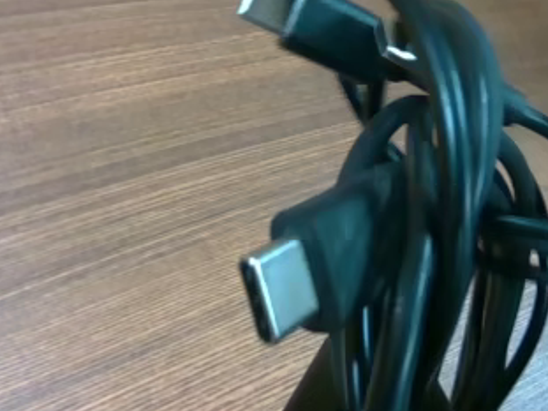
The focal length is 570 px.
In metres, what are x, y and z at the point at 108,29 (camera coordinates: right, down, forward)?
(-0.111, -0.121, 0.407)

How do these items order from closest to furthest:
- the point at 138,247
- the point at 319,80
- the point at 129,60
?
1. the point at 138,247
2. the point at 129,60
3. the point at 319,80

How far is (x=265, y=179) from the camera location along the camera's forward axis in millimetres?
381

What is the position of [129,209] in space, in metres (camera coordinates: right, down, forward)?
(-0.082, 0.001, 0.355)

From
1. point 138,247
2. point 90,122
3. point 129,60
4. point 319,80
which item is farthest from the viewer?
point 319,80

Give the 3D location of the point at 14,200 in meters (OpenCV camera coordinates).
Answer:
(-0.141, -0.004, 0.346)

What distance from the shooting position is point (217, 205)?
0.367m

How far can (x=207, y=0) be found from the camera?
43.6 centimetres

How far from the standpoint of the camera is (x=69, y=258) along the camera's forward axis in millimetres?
337

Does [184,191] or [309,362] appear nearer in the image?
[309,362]

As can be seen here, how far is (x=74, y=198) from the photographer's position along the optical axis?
35.2cm

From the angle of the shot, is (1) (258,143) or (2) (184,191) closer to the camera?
(2) (184,191)

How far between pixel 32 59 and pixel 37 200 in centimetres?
9.9

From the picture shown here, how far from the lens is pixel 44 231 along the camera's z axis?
341mm

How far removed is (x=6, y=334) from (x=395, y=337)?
0.945 feet

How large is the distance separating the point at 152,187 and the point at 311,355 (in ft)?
0.452

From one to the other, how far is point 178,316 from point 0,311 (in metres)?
0.086

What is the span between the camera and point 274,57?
0.426 meters

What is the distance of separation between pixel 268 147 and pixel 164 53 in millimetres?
98

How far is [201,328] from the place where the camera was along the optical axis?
13.14 inches

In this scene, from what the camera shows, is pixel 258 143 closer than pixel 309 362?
No

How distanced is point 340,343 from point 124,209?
0.968 ft

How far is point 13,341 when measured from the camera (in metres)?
0.315
